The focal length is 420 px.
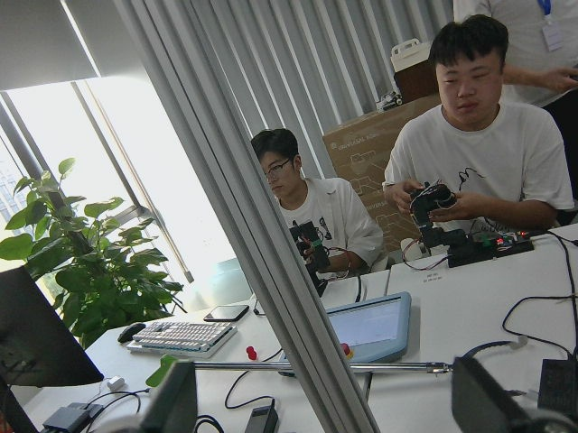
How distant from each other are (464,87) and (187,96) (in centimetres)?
95.1

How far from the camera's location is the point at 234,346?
1.136 m

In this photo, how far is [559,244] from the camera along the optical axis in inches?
38.05

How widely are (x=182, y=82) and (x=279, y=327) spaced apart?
28.5 centimetres

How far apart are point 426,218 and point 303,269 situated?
76.6 cm

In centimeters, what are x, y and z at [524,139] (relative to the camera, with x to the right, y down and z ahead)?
(71.2, -23.6, 127.9)

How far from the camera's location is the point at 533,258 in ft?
3.142

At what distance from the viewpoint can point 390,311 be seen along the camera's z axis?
936mm

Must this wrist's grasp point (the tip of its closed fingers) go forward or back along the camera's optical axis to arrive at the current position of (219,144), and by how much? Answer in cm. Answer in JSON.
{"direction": "forward", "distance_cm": 26.0}

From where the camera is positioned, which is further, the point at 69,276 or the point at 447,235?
the point at 69,276

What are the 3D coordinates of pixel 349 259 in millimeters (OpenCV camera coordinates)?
(202, 149, 1457)

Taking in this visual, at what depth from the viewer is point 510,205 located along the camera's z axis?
1.258m

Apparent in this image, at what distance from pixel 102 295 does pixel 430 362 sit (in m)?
2.585

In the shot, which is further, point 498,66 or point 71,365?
point 498,66

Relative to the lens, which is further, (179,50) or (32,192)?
(32,192)

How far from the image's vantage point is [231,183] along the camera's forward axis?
43.2 centimetres

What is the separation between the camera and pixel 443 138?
4.382 ft

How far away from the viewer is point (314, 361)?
1.608 ft

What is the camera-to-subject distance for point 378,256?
60.16 inches

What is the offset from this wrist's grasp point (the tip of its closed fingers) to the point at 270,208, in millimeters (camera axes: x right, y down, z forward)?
(-33, -66, 280)

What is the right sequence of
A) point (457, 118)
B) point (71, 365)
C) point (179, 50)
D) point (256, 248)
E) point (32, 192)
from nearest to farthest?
1. point (179, 50)
2. point (256, 248)
3. point (71, 365)
4. point (457, 118)
5. point (32, 192)

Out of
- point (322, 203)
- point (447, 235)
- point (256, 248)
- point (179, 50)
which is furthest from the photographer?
point (322, 203)

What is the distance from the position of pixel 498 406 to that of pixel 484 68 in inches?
45.68

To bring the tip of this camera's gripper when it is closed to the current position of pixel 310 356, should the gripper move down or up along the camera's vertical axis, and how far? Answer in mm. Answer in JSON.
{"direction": "down", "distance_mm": 106}

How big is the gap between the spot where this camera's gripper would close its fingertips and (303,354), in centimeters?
34.6

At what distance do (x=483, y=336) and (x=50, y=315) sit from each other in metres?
0.889

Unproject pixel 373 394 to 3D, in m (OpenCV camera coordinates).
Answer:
(0.151, 0.326, 0.768)
